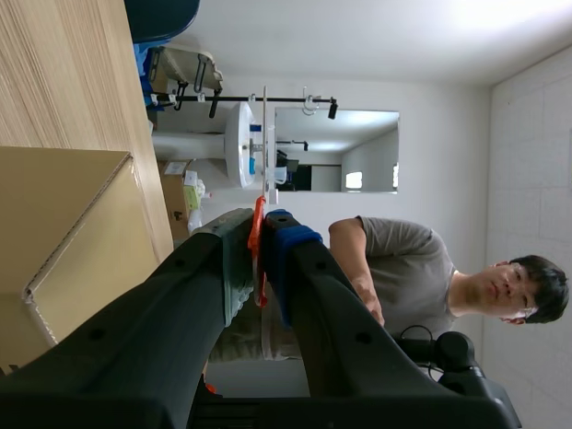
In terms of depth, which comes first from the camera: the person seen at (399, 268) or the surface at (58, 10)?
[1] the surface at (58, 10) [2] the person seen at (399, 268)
1
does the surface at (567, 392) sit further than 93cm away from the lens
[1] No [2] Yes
2
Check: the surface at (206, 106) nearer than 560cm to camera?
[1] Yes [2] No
1
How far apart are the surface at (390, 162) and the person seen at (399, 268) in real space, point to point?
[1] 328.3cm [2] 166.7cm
2
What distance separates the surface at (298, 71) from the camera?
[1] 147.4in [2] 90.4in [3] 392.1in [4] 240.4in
2
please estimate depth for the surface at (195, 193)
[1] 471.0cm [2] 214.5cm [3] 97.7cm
2
